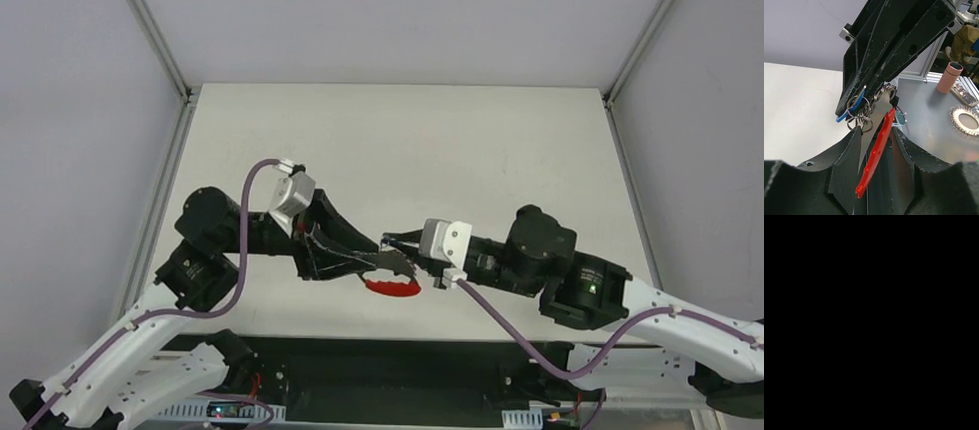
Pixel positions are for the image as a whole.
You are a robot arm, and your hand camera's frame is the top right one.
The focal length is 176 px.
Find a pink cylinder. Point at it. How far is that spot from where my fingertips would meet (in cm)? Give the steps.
Where the fingertips would meet: pixel (876, 130), depth ≈ 14.9 cm
Pink cylinder: pixel (949, 77), depth ≈ 76.7 cm
Forward = object depth − fingertip depth = 76.7 − 14.9 = 61.8 cm
Right of the fingertips ≈ 31.6 cm
Down from the fingertips ≈ -16.0 cm
Total distance = √(forward² + right² + down²) = √(61.8² + 31.6² + (-16.0)²) = 71.2 cm
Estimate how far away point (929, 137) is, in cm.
62.9
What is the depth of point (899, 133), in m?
0.127
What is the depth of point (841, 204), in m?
0.079
